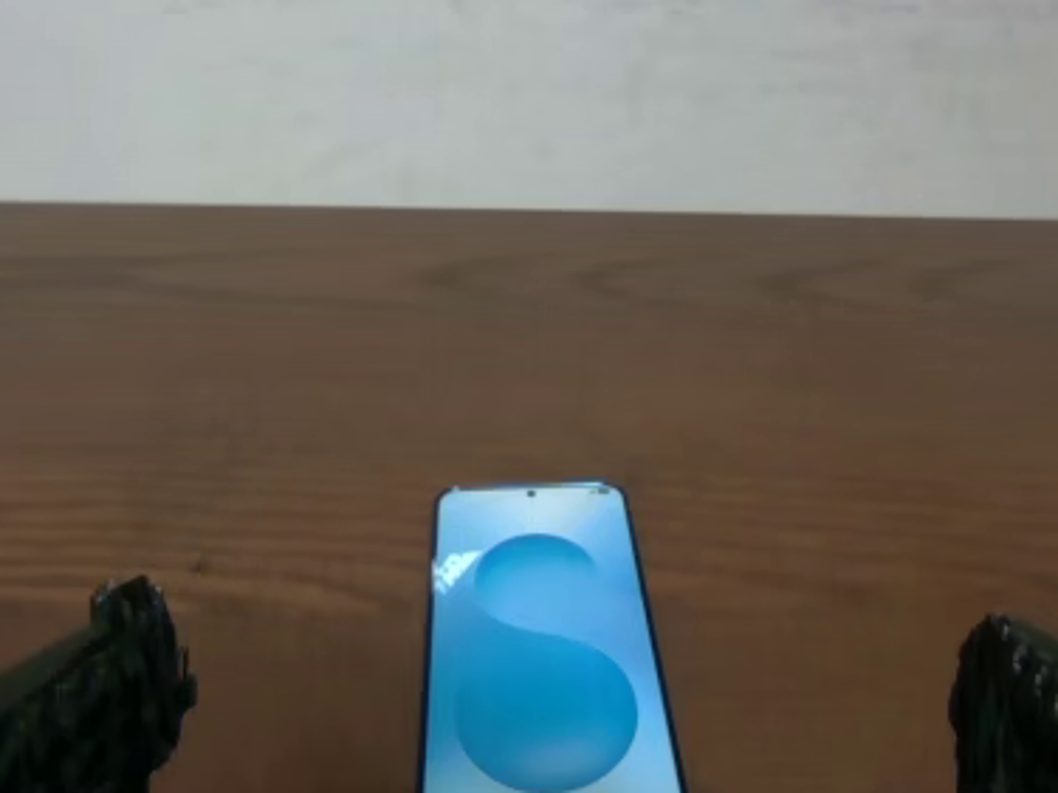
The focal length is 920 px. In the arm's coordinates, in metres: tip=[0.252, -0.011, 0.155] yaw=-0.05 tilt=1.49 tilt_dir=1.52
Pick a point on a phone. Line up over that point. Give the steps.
Phone: pixel (551, 760)
Spot straight below the gripper: below the picture
Offset right in the picture ≈ 0.003 m
Offset up in the picture ≈ 0.097 m
Picture right, in the arm's axes = (cos(yaw), sin(yaw)) = (cos(-0.05), sin(-0.05)) = (0.999, -0.050)
Picture up, in the arm's axes = (-sin(yaw), cos(yaw)) = (0.050, 0.999)
Move = offset right * picture right + offset up * picture up = 0.003 * (0.999, -0.050) + 0.097 * (0.050, 0.999) = (0.008, 0.097) m
Goal = tip + move = (0.252, -0.011) + (0.008, 0.097) = (0.260, 0.086) m
Length of the move = sqrt(0.008^2 + 0.097^2) = 0.097 m
Lined up already (within 0.02 m)? 0.097 >= 0.02, so no
